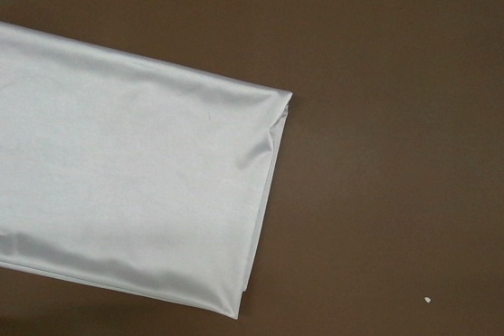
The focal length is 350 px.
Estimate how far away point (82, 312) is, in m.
0.541
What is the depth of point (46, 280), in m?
0.536
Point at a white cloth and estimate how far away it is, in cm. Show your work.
Location: (118, 169)
Edges: (75, 281), (126, 54)
Size in pixels = √((126 - 75)² + (281 - 54)²) = 233 px
Physical size ≈ 35.0 cm
Depth = focal length · physical size / size in pixels = 350 · 35.0 / 233 = 52.6 cm
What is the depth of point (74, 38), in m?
0.517
